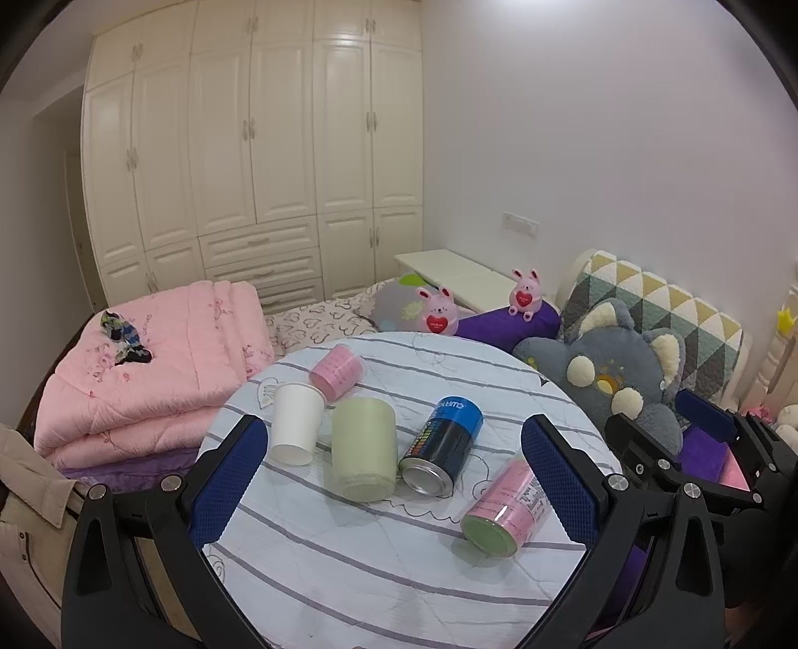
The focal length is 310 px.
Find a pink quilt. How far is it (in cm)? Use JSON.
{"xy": [206, 336], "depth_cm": 92.9}
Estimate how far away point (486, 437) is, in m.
0.38
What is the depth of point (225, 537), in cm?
23.7
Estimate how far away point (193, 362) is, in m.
0.80
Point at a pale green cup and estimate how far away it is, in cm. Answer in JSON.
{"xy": [364, 422], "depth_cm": 32.2}
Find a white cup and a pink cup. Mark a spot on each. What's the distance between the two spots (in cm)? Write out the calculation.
White cup: at (298, 402), depth ≈ 35.5 cm
Pink cup: at (342, 368), depth ≈ 43.6 cm
Difference in the image plane ≈ 5.4 cm
Depth difference = 43.6 - 35.5 = 8.1 cm
Straight-line distance = sqrt(difference in the image plane^2 + depth difference^2) = sqrt(5.4^2 + 8.1^2) = 9.7 cm
